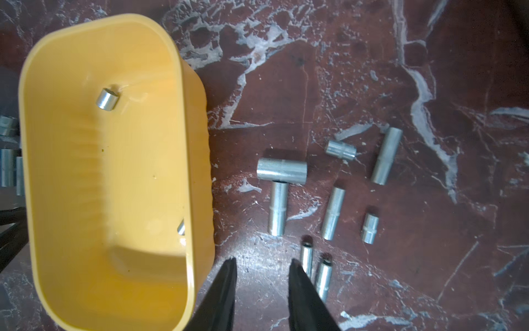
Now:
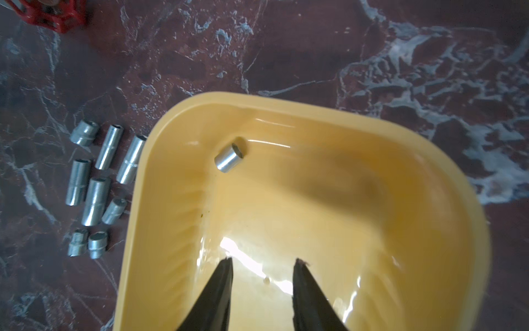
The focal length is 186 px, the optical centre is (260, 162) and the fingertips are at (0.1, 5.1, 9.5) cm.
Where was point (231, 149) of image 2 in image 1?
[104, 91]
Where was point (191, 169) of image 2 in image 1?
[77, 110]
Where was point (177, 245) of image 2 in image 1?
[79, 167]
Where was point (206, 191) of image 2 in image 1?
[100, 131]
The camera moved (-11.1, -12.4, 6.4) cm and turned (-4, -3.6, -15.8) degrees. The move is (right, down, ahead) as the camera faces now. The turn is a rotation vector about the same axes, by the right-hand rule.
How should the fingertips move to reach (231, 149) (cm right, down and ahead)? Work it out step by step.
Same point in image 1: (104, 91)
Lens distortion: small
Corrected for the turn = (104, 91) rotated by (4, 3.6, 15.8) degrees = (144, 41)
Disparity in y = 41 − 149 = -108 px
Pixels from centre = 41 − 162 = -121 px
Depth = (focal length × move down − pixels from centre × move ahead) ÷ disparity = (186 × (-12.4) − (-121) × 6.4) ÷ (-108) = (-2306.4 − (-774.4)) ÷ (-108) = -1532 ÷ (-108) = 14.2 cm
Right of the camera = (x − centre x) × depth ÷ focal length = (231 − 260) × 14.2 ÷ 186 = -2.2 cm
Down from the camera = (y − centre y) × depth ÷ focal length = (149 − 162) × 14.2 ÷ 186 = -1.0 cm
Offset = (right, down, depth) − fingertips = (-2.2, -1.0, 14.2) − (0.1, 5.1, 9.5) = (-2.3, -6.1, 4.7) cm
If I closed now, would that point be between the fingertips? no
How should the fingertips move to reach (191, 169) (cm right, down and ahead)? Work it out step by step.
Same point in image 1: (77, 110)
Lens distortion: small
Corrected for the turn = (77, 110) rotated by (4, 3.6, 15.8) degrees = (115, 54)
Disparity in y = 54 − 169 = -115 px
Pixels from centre = 54 − 162 = -108 px
Depth = (focal length × move down − pixels from centre × move ahead) ÷ disparity = (186 × (-12.4) − (-108) × 6.4) ÷ (-115) = (-2306.4 − (-691.2)) ÷ (-115) = -1615.2 ÷ (-115) = 14.0 cm
Right of the camera = (x − centre x) × depth ÷ focal length = (191 − 260) × 14.0 ÷ 186 = -5.2 cm
Down from the camera = (y − centre y) × depth ÷ focal length = (169 − 162) × 14.0 ÷ 186 = 0.5 cm
Offset = (right, down, depth) − fingertips = (-5.2, 0.5, 14.0) − (0.1, 5.1, 9.5) = (-5.3, -4.6, 4.5) cm
If I closed now, would that point be between the fingertips? no
